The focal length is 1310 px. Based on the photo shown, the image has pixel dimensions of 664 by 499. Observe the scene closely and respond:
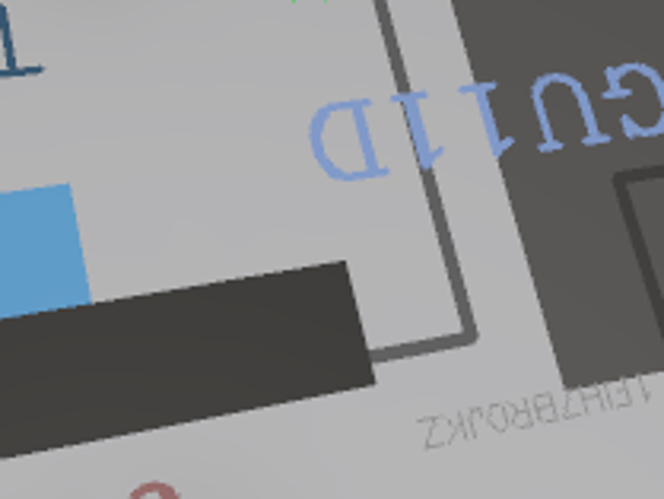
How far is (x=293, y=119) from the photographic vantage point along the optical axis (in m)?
0.139

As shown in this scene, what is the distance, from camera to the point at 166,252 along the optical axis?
5.18 inches

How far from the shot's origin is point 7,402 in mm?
124

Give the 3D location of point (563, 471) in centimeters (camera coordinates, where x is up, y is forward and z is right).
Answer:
(-2.2, 12.9, 2.3)

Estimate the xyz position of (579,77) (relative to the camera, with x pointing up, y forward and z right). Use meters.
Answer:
(0.019, 0.146, 0.028)

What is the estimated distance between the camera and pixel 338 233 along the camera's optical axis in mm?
135

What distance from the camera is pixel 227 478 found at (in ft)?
0.407

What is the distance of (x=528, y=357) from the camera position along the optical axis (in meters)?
0.133

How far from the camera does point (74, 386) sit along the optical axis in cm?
12.5

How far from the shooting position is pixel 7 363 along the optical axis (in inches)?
4.94

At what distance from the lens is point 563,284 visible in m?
0.136
